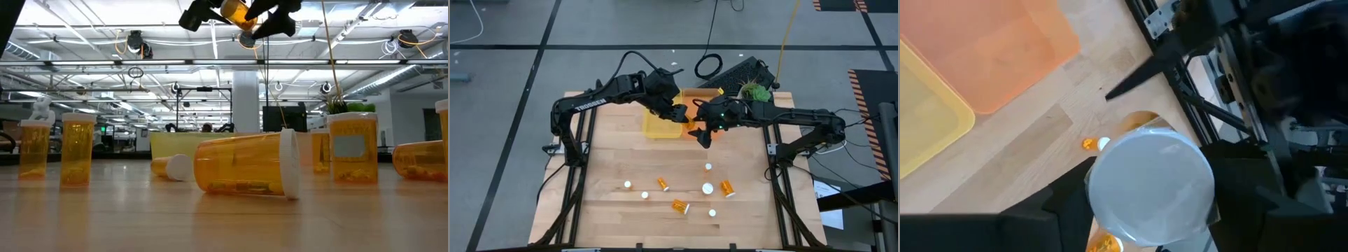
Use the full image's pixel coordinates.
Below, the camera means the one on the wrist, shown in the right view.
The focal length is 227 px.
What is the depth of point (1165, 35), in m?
0.560
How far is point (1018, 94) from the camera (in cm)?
35.6
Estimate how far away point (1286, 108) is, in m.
0.131
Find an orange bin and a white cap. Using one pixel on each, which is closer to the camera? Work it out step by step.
Orange bin: at (1005, 48), depth ≈ 34.5 cm
White cap: at (1149, 185), depth ≈ 8.1 cm
Compare the depths: 8.1 < 34.5
Answer: white cap
